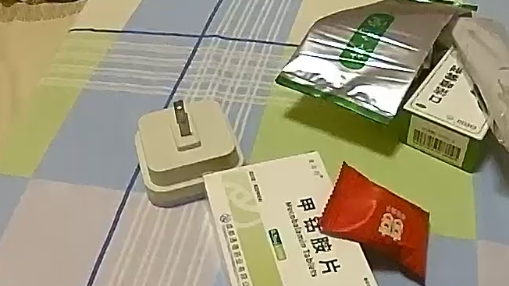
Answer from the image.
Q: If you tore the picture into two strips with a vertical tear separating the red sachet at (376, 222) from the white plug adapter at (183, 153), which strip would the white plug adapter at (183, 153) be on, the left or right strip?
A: left
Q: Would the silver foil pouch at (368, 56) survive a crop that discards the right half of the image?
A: no
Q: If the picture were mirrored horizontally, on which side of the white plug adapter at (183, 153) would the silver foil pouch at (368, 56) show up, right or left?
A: left
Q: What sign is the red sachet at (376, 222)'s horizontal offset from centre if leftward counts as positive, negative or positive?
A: negative
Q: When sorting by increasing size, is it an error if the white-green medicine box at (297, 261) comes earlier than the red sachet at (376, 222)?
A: yes
